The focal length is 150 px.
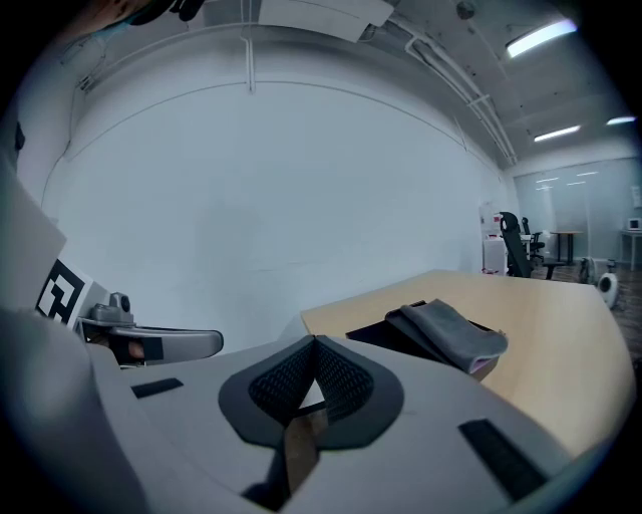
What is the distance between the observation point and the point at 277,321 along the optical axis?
63.7 centimetres

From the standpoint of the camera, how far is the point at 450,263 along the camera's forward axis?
1.029 meters

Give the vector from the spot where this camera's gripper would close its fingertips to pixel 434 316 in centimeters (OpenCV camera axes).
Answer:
(26.4, 7.8, 17.5)

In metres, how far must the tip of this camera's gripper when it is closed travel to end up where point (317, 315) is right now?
0.524

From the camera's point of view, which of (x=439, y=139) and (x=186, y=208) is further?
(x=439, y=139)

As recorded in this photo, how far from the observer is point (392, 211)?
81.9 cm

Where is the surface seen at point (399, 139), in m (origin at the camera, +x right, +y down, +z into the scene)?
(0.570, -0.864, 0.853)

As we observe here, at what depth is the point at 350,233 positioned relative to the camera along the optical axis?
73.6cm

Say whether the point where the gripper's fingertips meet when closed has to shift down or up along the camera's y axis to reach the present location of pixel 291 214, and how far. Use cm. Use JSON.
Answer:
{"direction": "up", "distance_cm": 24.8}

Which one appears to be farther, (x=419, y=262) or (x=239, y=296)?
(x=419, y=262)

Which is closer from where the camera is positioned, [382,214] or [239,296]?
[239,296]

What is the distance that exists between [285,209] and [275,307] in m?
0.434

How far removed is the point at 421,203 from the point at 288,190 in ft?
2.925

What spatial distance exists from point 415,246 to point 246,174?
3.389 ft

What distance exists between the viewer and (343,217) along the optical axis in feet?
2.371

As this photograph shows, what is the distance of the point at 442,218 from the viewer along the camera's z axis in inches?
38.93

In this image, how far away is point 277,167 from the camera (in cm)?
62.0

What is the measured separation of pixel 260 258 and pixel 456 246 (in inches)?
59.82

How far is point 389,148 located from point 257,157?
82.5 cm

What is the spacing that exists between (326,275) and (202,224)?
0.594m

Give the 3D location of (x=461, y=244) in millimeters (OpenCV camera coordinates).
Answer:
(1300, -131, 1095)

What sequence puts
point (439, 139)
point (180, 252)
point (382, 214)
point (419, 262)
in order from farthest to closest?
1. point (439, 139)
2. point (419, 262)
3. point (382, 214)
4. point (180, 252)

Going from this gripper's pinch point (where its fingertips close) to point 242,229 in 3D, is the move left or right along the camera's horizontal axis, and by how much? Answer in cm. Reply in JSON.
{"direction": "left", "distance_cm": 32.1}

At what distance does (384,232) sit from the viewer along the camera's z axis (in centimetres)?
80.1

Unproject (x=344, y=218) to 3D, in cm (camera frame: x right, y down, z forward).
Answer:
(11.7, -19.8, 72.4)

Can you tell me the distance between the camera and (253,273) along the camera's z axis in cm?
60.4

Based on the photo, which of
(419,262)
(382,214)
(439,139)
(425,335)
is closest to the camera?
(425,335)
